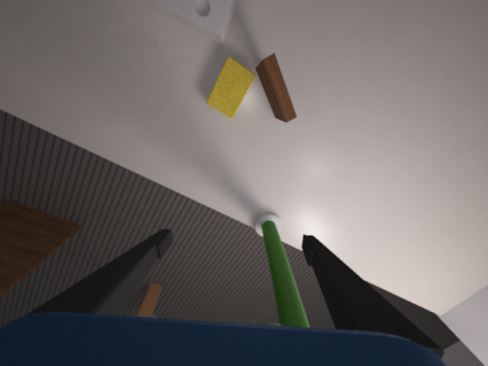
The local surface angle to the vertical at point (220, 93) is 90 deg.
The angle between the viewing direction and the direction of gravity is 25 deg.
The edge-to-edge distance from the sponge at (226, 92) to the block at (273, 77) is 0.3 inches.
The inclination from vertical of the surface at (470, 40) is 90 deg.
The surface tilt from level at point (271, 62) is 0 deg.
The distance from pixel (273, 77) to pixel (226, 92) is 4.9 inches.
